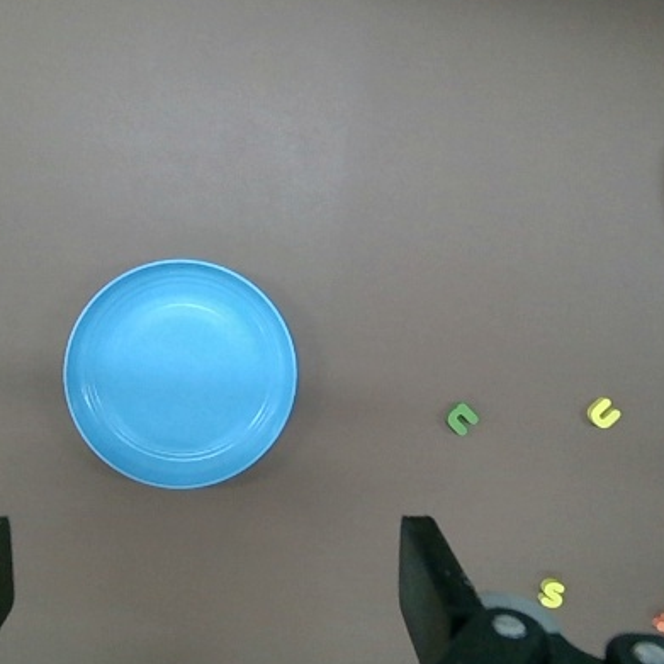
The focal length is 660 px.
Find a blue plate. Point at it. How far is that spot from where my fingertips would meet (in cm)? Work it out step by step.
Where the fingertips would meet: at (208, 529), depth ≈ 16.4 cm
Blue plate: at (180, 372), depth ≈ 58.0 cm
Ahead = object depth − fingertip depth = 58.0 − 16.4 = 41.6 cm
Right of the fingertips ≈ -5.0 cm
Down from the fingertips ≈ 1.8 cm
Distance = √(ahead² + right² + down²) = √(41.6² + (-5.0)² + 1.8²) = 41.9 cm
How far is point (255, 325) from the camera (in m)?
0.577
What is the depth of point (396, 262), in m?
0.588
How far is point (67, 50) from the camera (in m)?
0.564
